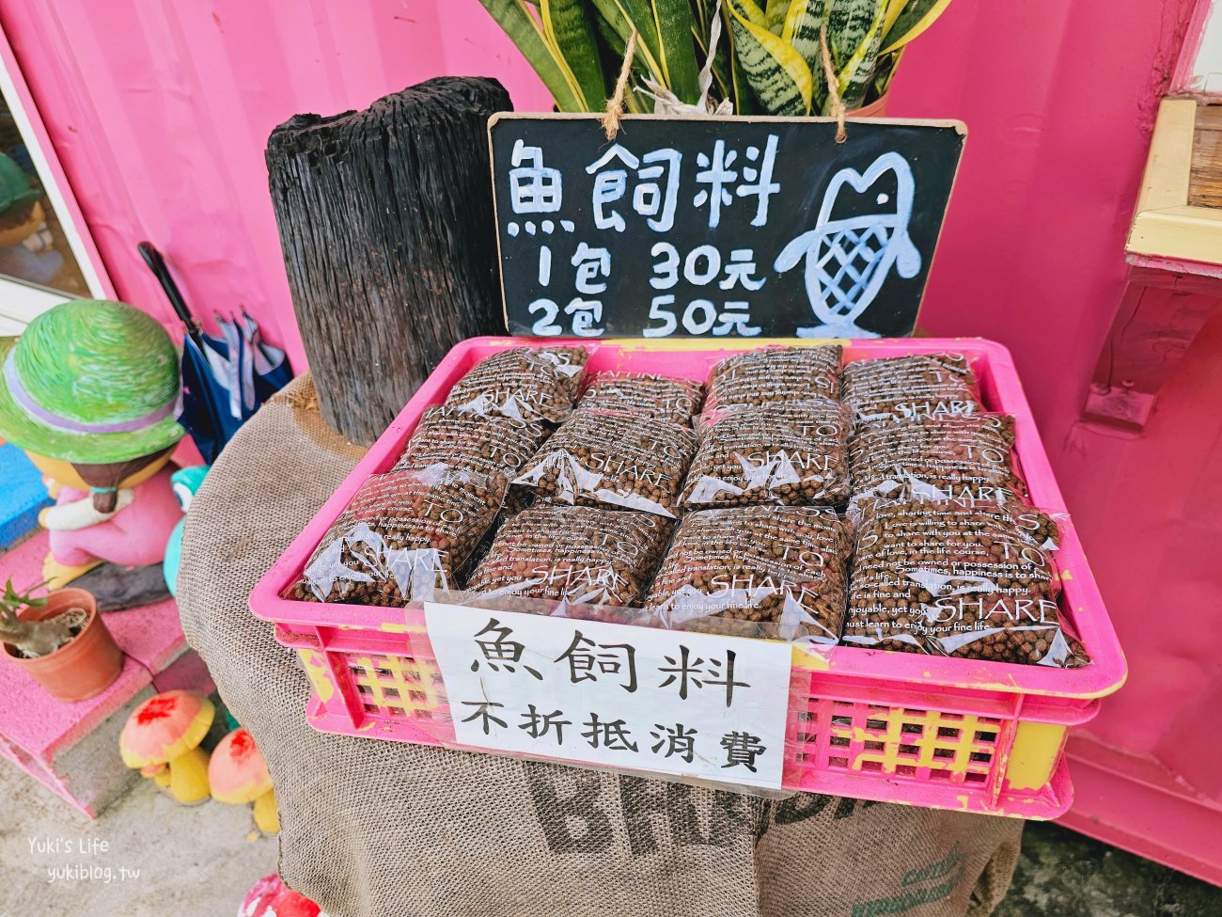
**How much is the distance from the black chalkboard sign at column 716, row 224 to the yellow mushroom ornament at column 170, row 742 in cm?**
82.8

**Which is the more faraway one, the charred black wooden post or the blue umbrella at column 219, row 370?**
blue umbrella

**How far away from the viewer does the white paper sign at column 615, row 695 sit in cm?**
65.5

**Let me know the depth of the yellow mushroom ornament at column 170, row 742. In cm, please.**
120.1

